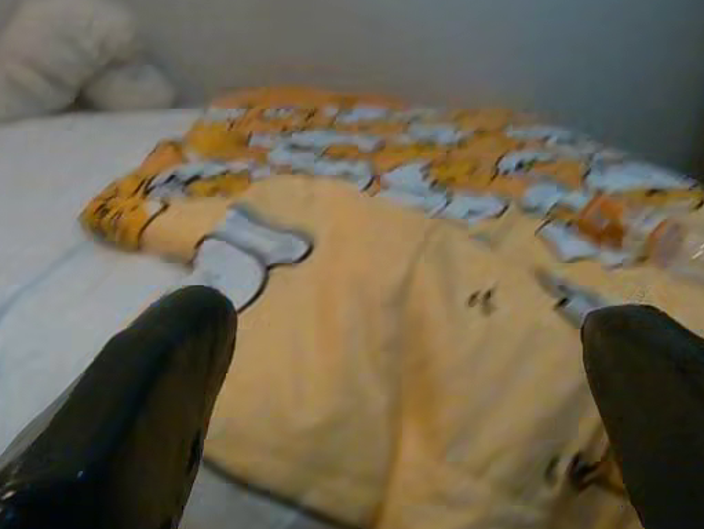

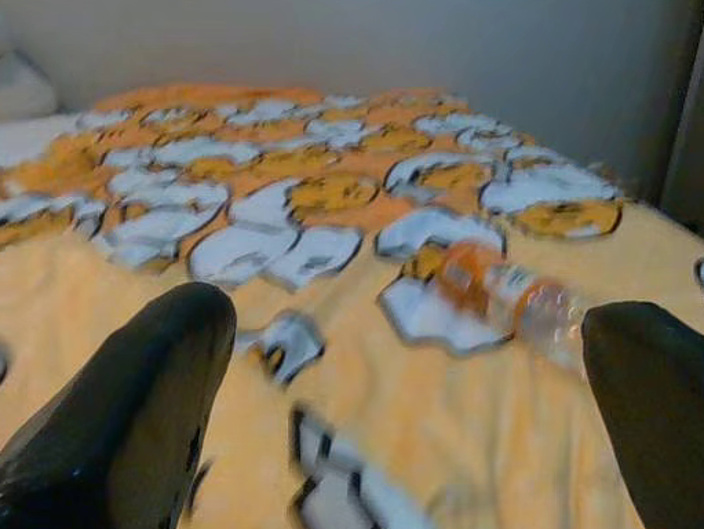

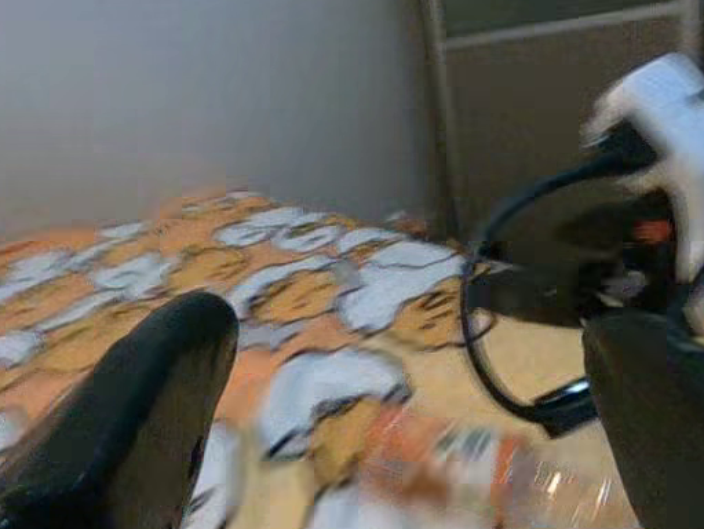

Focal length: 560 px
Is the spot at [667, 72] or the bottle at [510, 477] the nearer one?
The spot at [667, 72] is closest.
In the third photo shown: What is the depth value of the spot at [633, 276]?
Somewhere near 21.9 cm.
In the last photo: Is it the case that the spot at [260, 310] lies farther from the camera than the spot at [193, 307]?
Yes
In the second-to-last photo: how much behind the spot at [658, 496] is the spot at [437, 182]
by 62.0 cm
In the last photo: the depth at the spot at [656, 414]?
Somewhere near 7.7 cm.
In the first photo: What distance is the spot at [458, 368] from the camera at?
36.0 cm.
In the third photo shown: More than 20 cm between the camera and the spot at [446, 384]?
Yes
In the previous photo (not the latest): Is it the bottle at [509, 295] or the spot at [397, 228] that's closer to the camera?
The bottle at [509, 295] is nearer the lens.
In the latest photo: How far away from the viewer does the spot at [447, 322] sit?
Looks like 45.4 cm.
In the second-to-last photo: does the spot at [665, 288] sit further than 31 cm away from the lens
Yes
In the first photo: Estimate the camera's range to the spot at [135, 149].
98.8 cm or so.
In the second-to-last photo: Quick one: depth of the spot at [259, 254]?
Estimated at 53.8 cm.
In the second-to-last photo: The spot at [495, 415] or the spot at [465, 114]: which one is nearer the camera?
The spot at [495, 415] is the nearer one.
